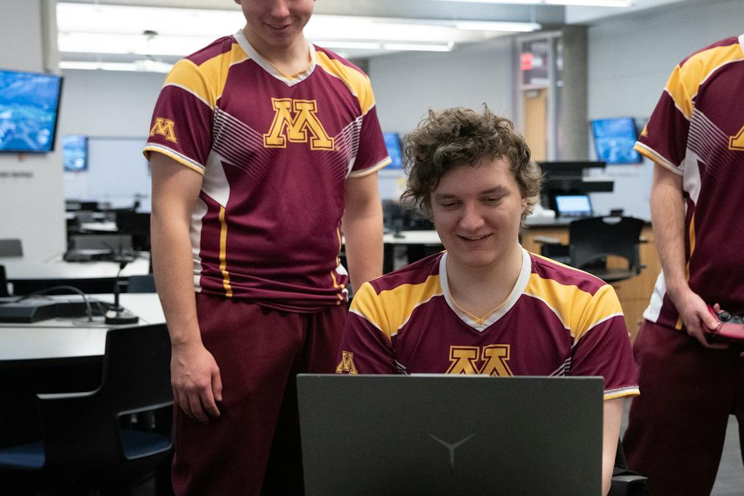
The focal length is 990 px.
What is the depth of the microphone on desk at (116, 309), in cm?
330.0
